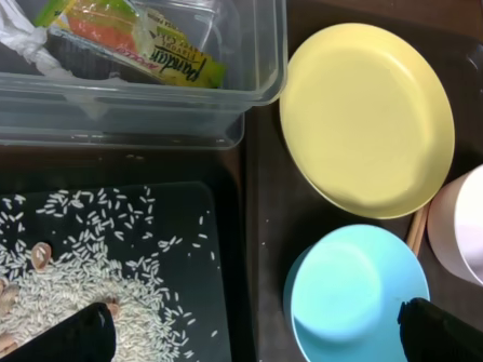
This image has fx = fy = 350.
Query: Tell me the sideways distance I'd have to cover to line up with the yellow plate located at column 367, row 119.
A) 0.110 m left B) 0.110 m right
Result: B
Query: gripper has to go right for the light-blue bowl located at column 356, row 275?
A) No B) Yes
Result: B
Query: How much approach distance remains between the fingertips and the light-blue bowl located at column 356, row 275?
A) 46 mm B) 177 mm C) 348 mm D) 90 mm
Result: B
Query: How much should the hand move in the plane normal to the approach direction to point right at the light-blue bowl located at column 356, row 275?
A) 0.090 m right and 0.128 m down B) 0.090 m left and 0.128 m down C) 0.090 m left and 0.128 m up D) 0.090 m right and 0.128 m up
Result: A
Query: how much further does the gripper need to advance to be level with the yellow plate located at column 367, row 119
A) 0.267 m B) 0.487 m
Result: A
